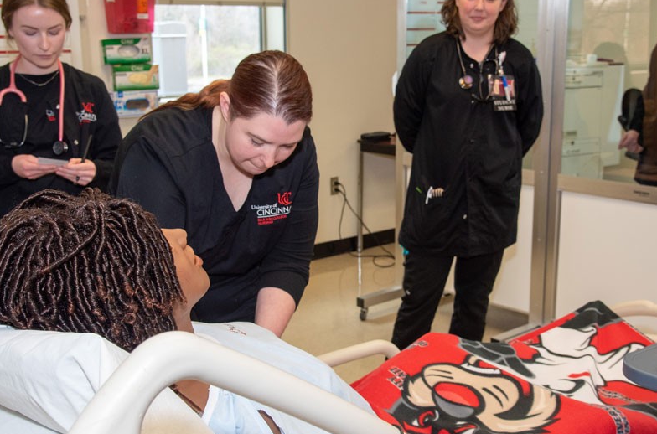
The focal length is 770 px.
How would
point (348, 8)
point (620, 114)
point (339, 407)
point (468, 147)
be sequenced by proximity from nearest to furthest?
point (339, 407)
point (468, 147)
point (620, 114)
point (348, 8)

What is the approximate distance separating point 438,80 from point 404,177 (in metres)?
1.10

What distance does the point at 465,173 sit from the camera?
8.63ft

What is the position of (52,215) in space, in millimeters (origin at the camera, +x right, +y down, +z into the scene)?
(-358, -2, 995)

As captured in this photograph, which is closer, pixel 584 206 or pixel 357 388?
pixel 357 388

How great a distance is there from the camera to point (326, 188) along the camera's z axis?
4621mm

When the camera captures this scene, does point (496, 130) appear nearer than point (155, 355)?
No

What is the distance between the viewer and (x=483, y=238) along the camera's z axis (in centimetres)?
267

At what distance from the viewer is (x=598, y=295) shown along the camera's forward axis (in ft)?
10.4

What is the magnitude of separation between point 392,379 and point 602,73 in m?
2.00

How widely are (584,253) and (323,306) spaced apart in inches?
52.9

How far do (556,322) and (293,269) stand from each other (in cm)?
77

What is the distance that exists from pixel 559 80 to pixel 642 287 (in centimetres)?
88

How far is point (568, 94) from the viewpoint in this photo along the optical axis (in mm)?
3166

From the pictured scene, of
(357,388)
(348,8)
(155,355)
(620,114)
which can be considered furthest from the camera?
(348,8)

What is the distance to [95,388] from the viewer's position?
78 centimetres

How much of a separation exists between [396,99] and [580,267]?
43.6 inches

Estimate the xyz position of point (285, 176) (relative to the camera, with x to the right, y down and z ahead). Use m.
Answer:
(-0.10, -0.09, 1.70)

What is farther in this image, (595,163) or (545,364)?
(595,163)

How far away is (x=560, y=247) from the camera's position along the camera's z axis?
128 inches

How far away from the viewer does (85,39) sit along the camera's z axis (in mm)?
3517

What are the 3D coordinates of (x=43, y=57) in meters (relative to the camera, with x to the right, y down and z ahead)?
(-0.80, -0.45, 2.16)

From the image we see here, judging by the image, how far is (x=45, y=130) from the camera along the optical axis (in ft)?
7.24
